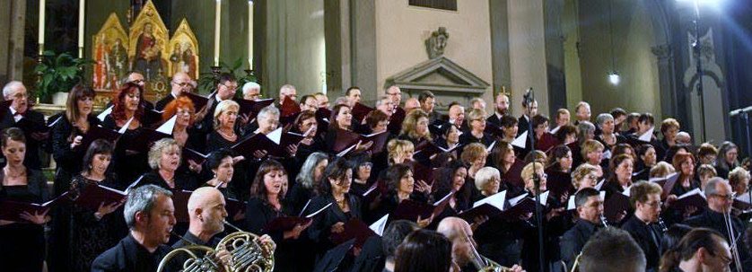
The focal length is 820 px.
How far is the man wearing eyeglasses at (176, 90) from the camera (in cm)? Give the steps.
Edges: (154, 107), (194, 81)
Real size ≈ 34.5 cm
Size in pixels = √((194 - 154)² + (107 - 81)²) = 48 px
Depth = focal length × real size / size in pixels = 820 × 34.5 / 48 = 589.4 cm
